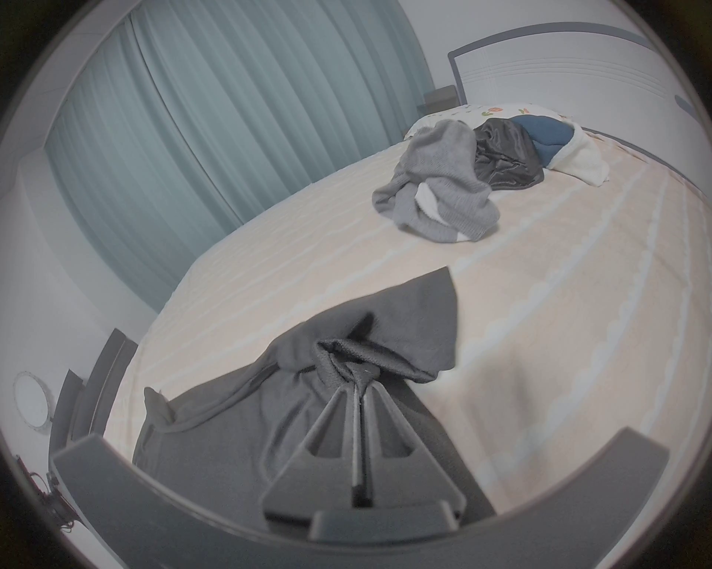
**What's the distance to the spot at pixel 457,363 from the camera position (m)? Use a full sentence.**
From the lens, the spot at pixel 457,363 is about 0.127 m away.

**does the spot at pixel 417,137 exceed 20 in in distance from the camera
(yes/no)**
No.

